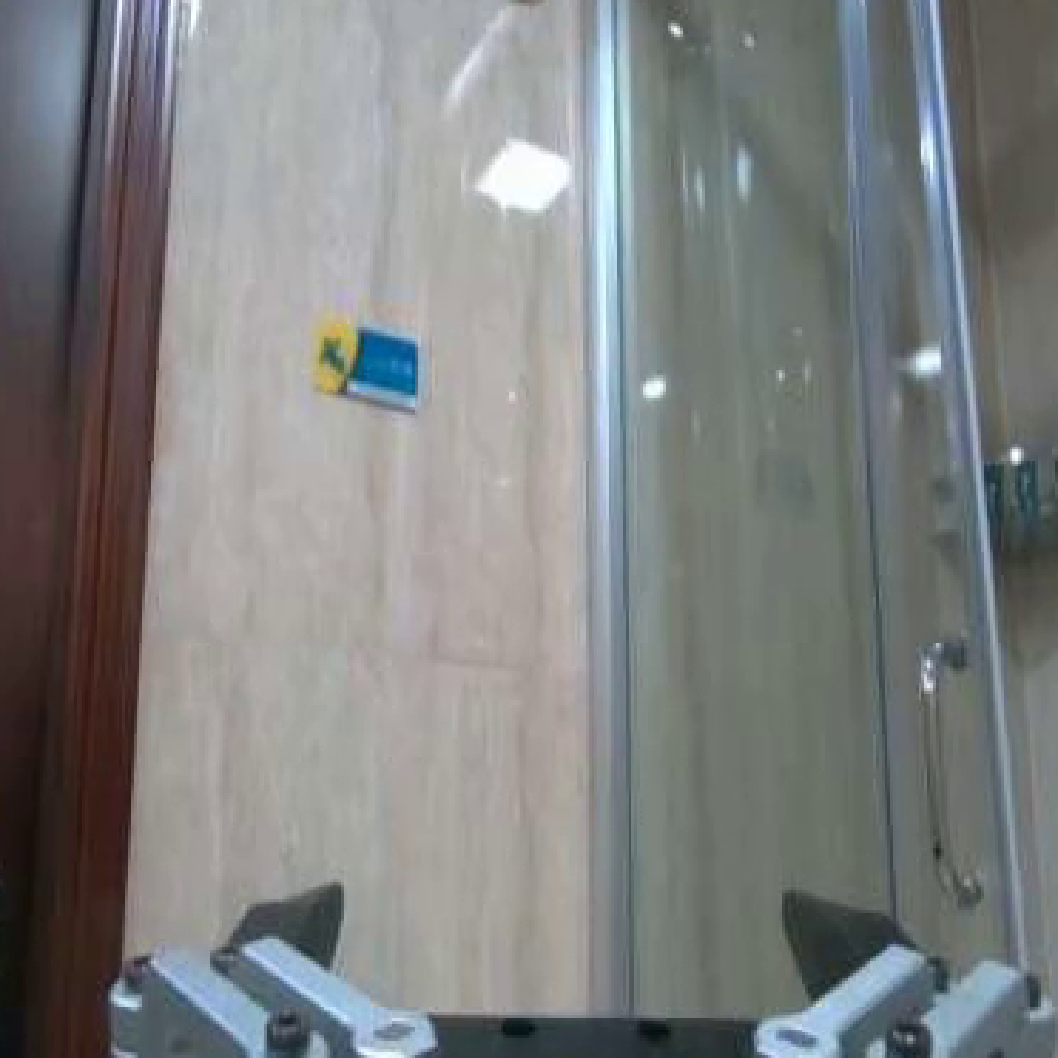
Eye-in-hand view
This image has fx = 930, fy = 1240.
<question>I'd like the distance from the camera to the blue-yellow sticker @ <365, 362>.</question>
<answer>Approximately 102.1 cm.</answer>
